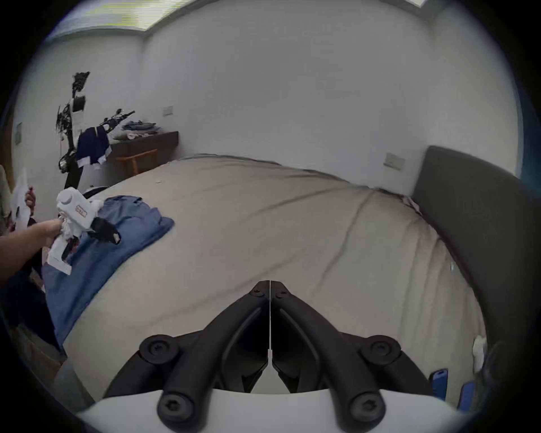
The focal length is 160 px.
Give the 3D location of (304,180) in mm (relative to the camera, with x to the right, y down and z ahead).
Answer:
(211, -227, 962)

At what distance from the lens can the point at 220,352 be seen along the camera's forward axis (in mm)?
44

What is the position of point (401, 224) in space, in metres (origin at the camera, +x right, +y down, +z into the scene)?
(0.640, 0.038, 0.615)

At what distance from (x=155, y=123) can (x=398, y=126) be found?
7.674ft

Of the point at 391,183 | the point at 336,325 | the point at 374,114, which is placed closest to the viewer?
the point at 336,325

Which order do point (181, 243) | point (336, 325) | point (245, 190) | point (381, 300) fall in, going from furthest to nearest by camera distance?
point (245, 190), point (181, 243), point (381, 300), point (336, 325)

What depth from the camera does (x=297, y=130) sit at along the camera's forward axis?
107.9 cm

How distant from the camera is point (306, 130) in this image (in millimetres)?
1059

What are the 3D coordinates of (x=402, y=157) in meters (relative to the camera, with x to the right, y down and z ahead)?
(0.993, -0.446, 0.886)

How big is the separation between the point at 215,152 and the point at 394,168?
1.55 meters

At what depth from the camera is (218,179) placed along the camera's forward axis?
833mm

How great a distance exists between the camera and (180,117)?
1284 millimetres

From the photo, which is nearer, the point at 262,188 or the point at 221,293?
the point at 221,293

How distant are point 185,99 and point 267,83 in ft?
2.86

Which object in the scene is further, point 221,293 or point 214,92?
point 214,92

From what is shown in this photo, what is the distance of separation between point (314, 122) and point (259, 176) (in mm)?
601

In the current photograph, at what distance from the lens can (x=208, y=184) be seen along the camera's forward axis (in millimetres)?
757

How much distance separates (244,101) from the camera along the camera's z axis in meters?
1.07

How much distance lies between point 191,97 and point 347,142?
57.95 inches

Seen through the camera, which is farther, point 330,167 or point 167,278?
point 330,167

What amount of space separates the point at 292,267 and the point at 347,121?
3.584 ft

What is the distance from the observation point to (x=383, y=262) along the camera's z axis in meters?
0.40

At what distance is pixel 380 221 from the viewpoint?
0.61 metres
